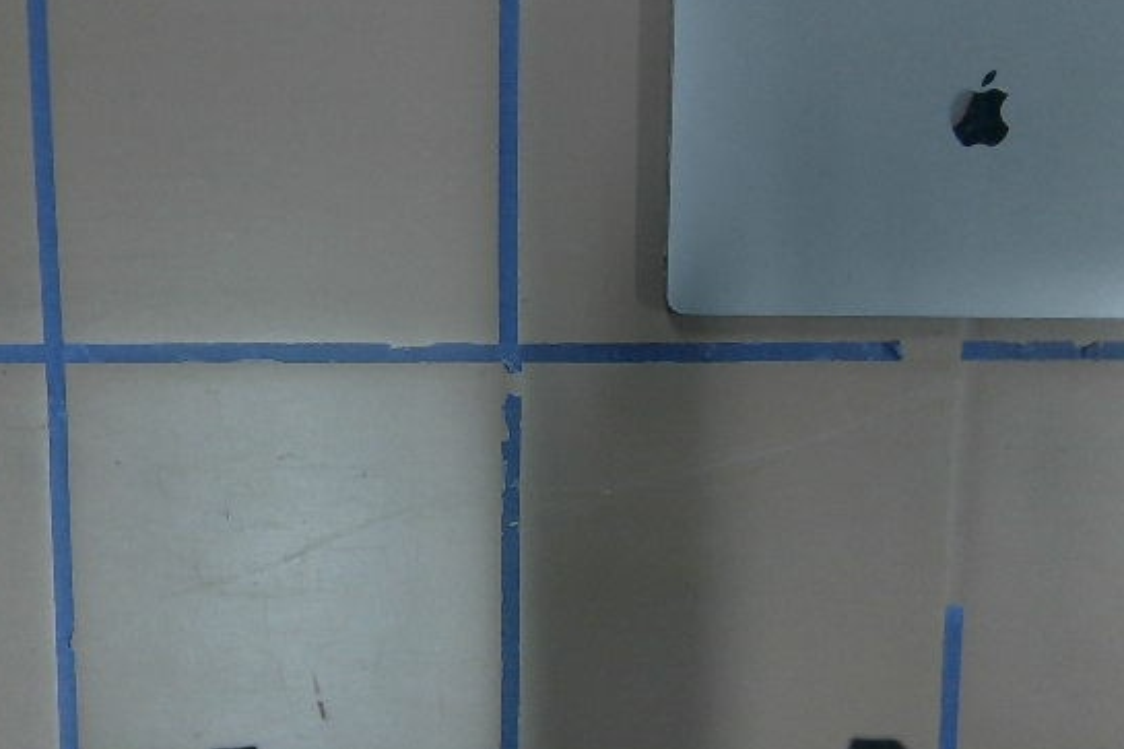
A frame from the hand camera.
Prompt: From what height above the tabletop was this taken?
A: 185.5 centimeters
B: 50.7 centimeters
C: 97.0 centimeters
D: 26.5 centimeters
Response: B

